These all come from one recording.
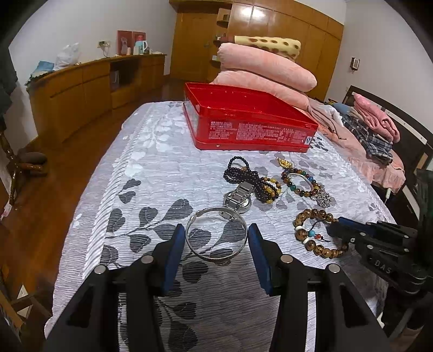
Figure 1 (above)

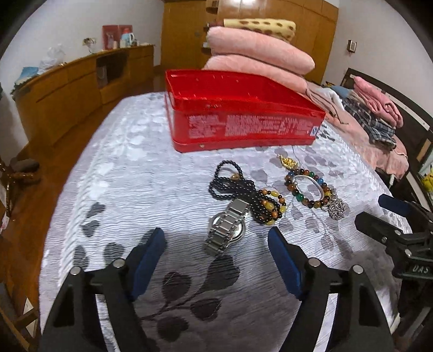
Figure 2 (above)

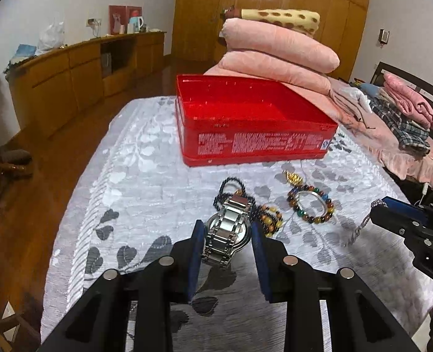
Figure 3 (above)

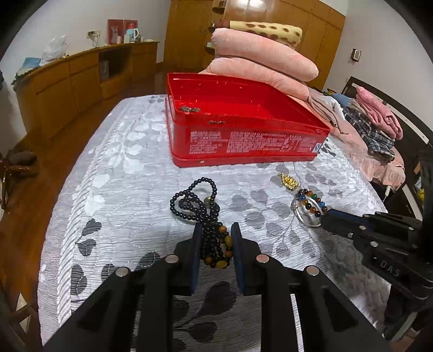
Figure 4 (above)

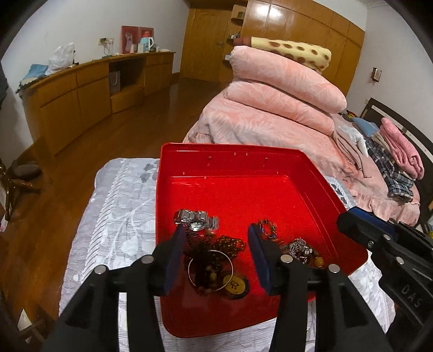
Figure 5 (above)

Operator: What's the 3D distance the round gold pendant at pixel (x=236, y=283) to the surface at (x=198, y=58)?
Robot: About 391.5 cm
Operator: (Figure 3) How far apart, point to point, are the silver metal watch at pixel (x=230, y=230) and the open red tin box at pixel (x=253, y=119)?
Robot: About 14.9 cm
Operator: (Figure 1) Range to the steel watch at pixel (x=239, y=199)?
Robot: About 17.2 cm
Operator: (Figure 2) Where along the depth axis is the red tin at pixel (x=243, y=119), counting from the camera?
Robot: About 19.1 cm
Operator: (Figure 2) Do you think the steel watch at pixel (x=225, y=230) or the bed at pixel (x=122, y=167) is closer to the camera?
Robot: The steel watch
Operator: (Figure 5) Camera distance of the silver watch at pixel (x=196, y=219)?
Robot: About 20.5 cm
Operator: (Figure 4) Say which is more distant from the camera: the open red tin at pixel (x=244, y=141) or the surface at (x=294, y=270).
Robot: The open red tin at pixel (x=244, y=141)
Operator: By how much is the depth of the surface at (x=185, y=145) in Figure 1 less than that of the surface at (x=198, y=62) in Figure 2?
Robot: 277.8 cm
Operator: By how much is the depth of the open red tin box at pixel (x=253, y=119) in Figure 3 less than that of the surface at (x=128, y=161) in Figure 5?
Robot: 6.1 cm
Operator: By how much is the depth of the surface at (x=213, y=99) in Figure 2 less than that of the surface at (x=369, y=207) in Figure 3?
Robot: 5.6 cm
